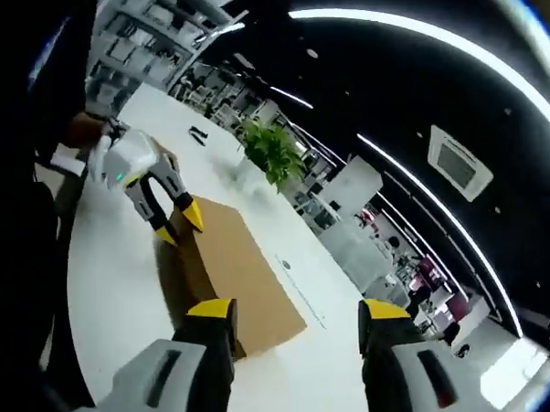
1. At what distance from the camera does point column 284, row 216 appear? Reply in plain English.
Estimated at 1.090 metres.
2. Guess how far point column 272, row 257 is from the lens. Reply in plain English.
That's 0.627 metres.
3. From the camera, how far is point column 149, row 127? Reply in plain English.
0.597 metres from the camera.
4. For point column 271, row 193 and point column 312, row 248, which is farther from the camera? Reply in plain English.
point column 271, row 193
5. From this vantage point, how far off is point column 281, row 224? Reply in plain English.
I'd say 0.943 metres.
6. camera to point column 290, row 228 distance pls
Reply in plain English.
0.991 metres, roughly.
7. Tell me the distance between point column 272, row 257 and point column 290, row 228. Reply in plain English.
Around 0.378 metres.
